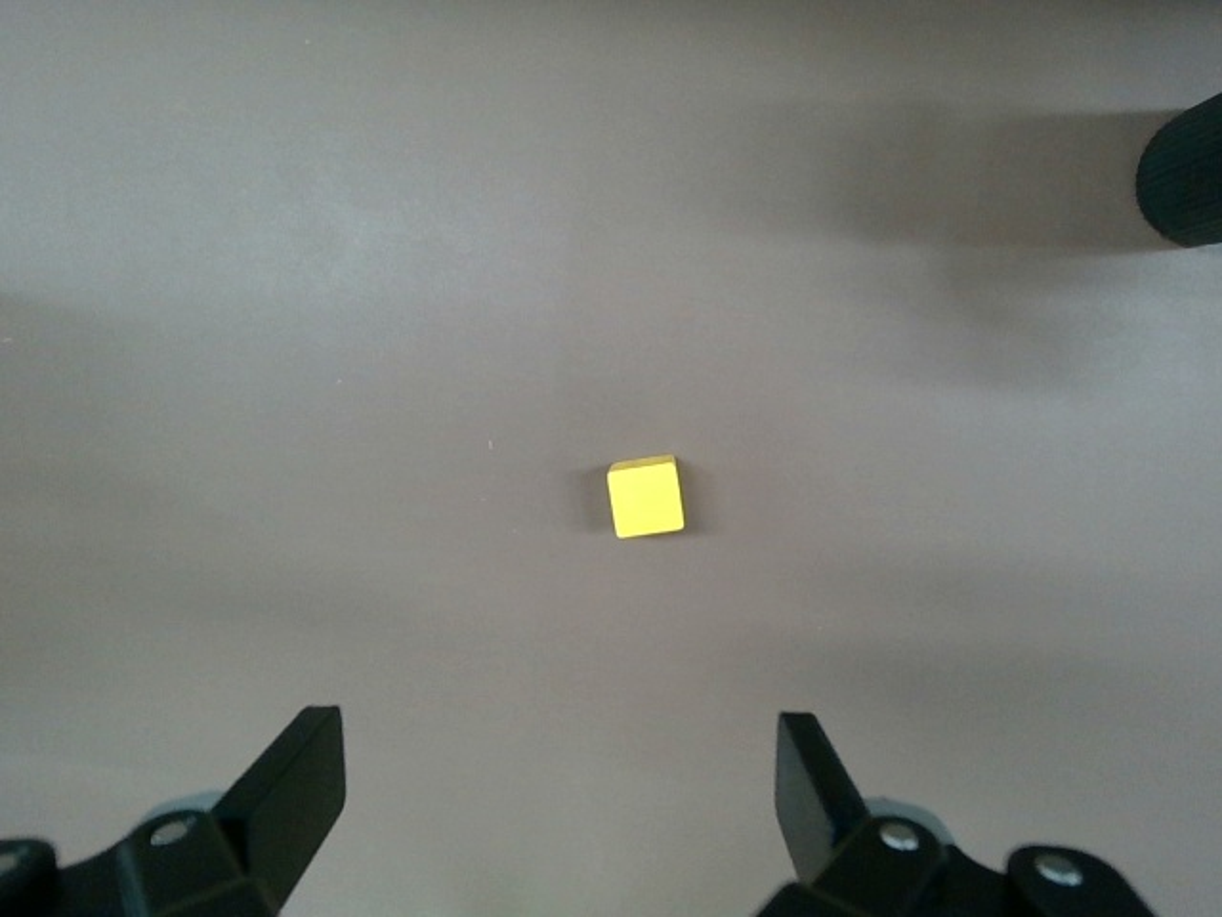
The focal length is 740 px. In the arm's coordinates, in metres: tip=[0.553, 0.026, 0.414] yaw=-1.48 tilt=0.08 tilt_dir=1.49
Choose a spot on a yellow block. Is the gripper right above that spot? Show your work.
Yellow block: at (646, 505)
Where the gripper would land: (635, 491)
Gap right in the picture ≈ 0.008 m
Gap up in the picture ≈ -0.010 m
Picture right, in the arm's axes = (cos(yaw), sin(yaw)) = (cos(-1.48), sin(-1.48)) = (0.091, -0.996)
Picture up, in the arm's axes = (-sin(yaw), cos(yaw)) = (0.996, 0.091)
Move = gap right * picture right + gap up * picture up = 0.008 * (0.091, -0.996) + (-0.010) * (0.996, 0.091) = (-0.009, -0.009) m
Target = tip + move = (0.553, 0.026) + (-0.009, -0.009) = (0.544, 0.017) m
Distance to move = sqrt((-0.009)^2 + (-0.009)^2) = 0.013 m
Lined up (within 0.02 m)? 0.013 < 0.02, so yes
